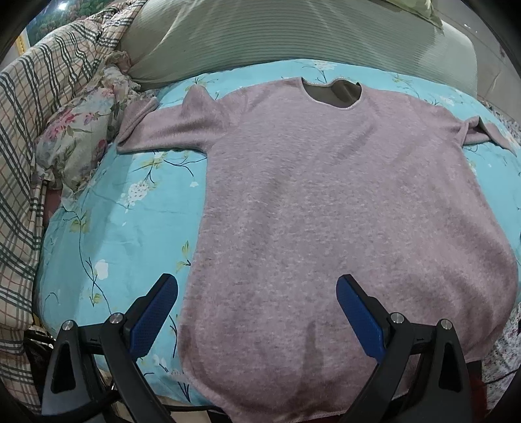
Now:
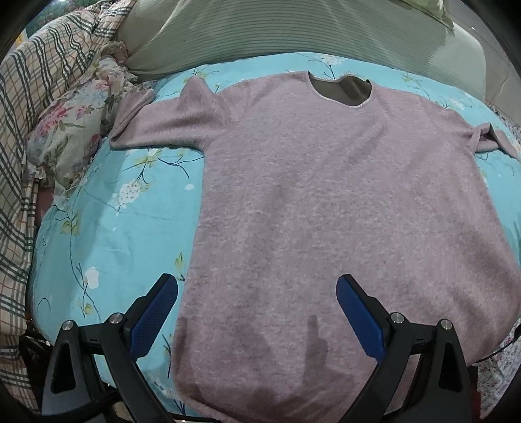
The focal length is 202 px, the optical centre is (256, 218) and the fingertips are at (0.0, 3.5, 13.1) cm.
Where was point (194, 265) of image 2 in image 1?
[199, 250]
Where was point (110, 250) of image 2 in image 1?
[120, 243]
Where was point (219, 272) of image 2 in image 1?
[222, 255]
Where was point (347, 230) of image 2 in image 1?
[337, 215]
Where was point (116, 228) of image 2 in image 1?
[126, 223]
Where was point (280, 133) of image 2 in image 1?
[275, 135]
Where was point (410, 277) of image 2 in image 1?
[397, 255]
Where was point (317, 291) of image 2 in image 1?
[311, 269]
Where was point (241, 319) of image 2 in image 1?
[242, 294]
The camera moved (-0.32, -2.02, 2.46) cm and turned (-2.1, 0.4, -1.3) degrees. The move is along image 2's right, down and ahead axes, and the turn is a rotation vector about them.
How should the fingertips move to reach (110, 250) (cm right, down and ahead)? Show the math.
Same point in image 1: (120, 243)
Lens distortion: too large to triangulate
Depth: about 21.7 cm
Right of the camera: about -19.8 cm
Down from the camera: about 4.2 cm
Offset = (right, down, depth) - fingertips = (-19.8, 4.2, 21.7) - (0.0, 3.5, 13.1) = (-19.8, 0.7, 8.6) cm
Between the fingers? no
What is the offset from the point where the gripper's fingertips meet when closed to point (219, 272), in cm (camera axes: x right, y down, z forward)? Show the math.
Same point in image 1: (222, 255)
Lens distortion: too large to triangulate
Depth: about 17.8 cm
Right of the camera: about -3.4 cm
Down from the camera: about 4.9 cm
Offset = (right, down, depth) - fingertips = (-3.4, 4.9, 17.8) - (0.0, 3.5, 13.1) = (-3.4, 1.4, 4.7) cm
Between the fingers? no
